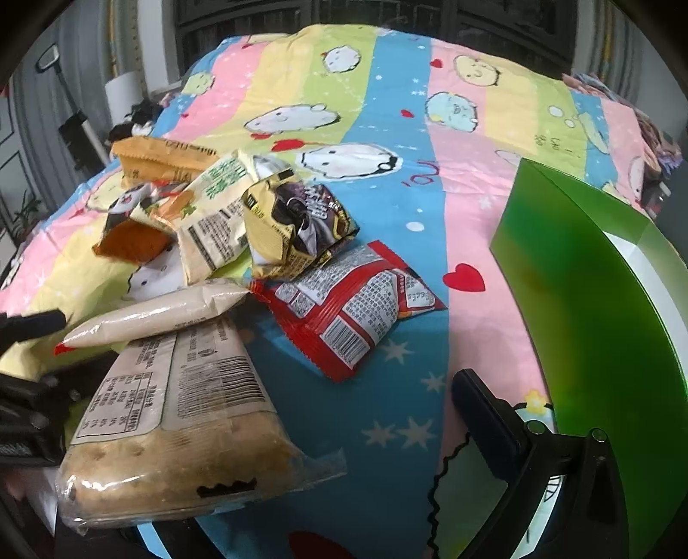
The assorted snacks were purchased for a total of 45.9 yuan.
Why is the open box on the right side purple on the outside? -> It is not purple; it is green.
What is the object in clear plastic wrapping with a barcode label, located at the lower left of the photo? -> It is a packaged, light brown food item that resembles bread or a similar baked good.
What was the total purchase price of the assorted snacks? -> 45.9 yuan.
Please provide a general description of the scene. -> Several packaged food items are gathered on a colourful striped fabric decorated with cartoon characters, hearts and stars. A green box with a pale interior stands on the right, and black gripper parts are visible at the lower edges. A wall and some household items appear in the background.
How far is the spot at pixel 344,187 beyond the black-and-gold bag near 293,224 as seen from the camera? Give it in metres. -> about 0.099 m
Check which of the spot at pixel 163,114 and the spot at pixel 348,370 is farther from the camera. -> the spot at pixel 163,114
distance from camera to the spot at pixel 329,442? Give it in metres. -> about 0.089 m
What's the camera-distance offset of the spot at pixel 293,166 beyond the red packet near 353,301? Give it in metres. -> about 0.127 m
